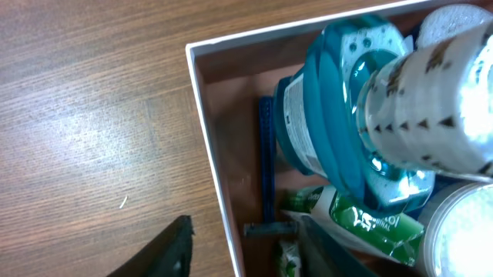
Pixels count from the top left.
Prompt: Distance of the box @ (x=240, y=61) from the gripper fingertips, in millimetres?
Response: The box @ (x=240, y=61) is 112 mm away.

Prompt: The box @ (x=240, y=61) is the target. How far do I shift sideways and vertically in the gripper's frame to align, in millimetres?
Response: The gripper should go 3 mm to the left and 45 mm up.

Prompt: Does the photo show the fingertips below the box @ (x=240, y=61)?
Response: Yes.

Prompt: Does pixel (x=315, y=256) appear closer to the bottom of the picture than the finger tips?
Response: Yes.

